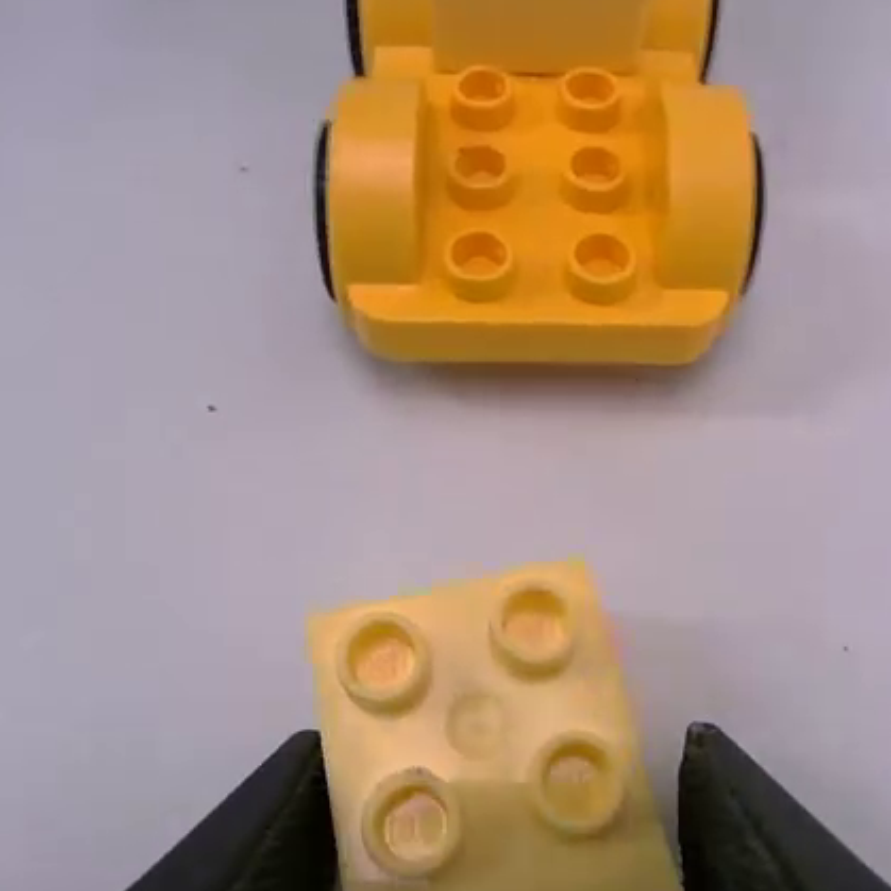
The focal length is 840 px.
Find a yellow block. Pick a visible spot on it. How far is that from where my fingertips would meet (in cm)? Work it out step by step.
Where the fingertips would meet: pixel (508, 775), depth ≈ 9.5 cm
Yellow block: pixel (496, 830), depth ≈ 8.0 cm
Forward = object depth - fingertip depth = 8.0 - 9.5 = -1.5 cm
Right of the fingertips ≈ -0.1 cm
Down from the fingertips ≈ 0.0 cm
Total distance = sqrt(forward^2 + right^2 + down^2) = sqrt((-1.5)^2 + (-0.1)^2 + 0.0^2) = 1.5 cm
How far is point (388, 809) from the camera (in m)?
0.080
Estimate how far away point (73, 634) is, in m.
0.110
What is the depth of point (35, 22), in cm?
16.4
